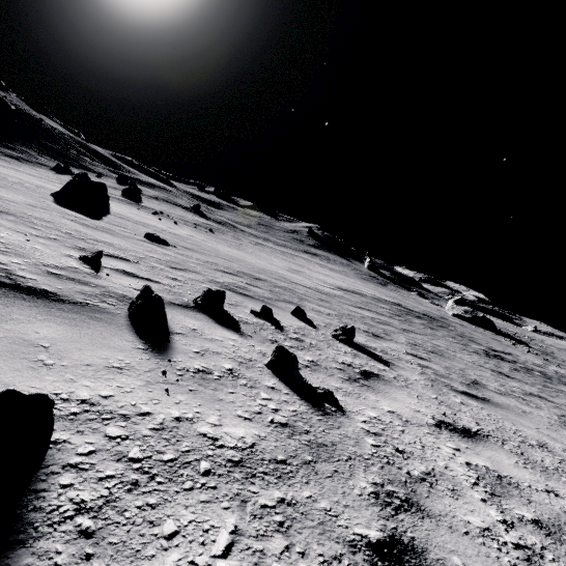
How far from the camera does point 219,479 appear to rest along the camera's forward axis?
4.30ft

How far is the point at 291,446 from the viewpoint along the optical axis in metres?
1.75

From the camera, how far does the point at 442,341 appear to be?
45.2 ft

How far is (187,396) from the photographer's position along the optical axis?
1842mm

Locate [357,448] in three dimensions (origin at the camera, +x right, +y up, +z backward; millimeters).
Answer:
(443, -993, -2009)

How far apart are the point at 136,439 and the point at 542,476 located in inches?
128

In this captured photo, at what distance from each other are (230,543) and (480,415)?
13.6ft

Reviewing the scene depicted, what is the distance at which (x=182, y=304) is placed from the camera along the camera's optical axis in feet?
12.6

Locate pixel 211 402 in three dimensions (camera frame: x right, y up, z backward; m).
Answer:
(-0.41, -0.68, -1.88)

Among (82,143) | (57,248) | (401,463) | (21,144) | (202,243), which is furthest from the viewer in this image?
(82,143)

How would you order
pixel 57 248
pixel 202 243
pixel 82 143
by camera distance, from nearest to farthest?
pixel 57 248
pixel 202 243
pixel 82 143

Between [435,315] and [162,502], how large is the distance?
110 ft

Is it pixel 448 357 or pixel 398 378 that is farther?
pixel 448 357

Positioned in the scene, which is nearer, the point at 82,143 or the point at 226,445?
the point at 226,445

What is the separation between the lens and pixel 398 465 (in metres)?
1.99

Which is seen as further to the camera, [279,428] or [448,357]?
[448,357]

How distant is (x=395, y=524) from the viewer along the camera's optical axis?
4.78ft

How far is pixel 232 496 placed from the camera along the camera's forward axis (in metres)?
1.25

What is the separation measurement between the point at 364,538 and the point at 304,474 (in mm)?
348

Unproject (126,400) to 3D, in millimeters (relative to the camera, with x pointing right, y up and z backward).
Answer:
(-757, -571, -1588)

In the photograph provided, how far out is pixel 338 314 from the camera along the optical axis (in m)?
9.28

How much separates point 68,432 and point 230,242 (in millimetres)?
24071

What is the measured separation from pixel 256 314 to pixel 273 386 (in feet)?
7.87
